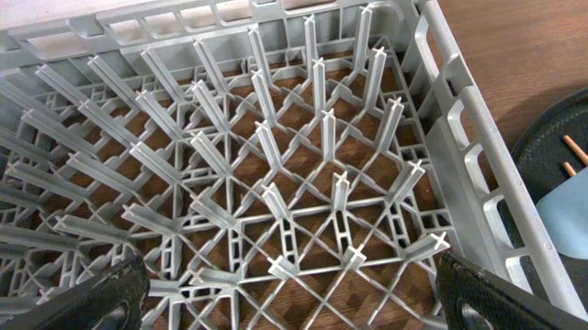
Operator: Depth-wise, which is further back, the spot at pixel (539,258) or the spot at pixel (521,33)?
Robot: spot at pixel (521,33)
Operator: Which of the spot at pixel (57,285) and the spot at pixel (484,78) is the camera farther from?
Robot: spot at pixel (484,78)
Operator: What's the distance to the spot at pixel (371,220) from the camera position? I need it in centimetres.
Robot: 28.0
